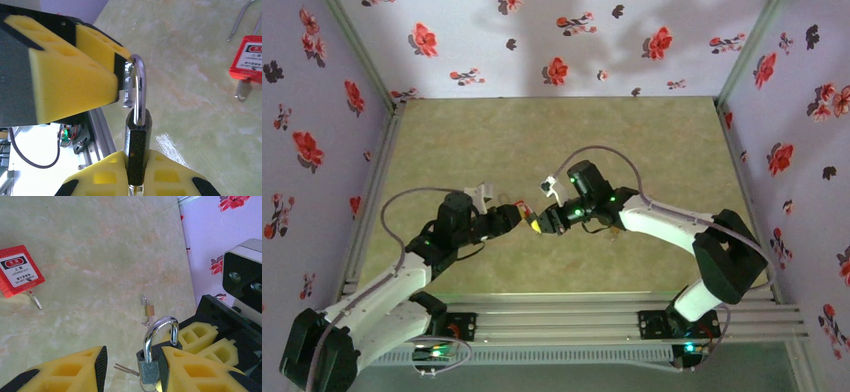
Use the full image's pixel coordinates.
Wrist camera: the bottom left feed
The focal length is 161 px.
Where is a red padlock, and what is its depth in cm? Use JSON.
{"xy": [18, 269], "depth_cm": 16.5}
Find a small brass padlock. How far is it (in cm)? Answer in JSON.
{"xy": [148, 310], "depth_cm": 37.7}
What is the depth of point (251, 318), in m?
0.143
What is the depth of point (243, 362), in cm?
10.8
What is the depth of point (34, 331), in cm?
18.6
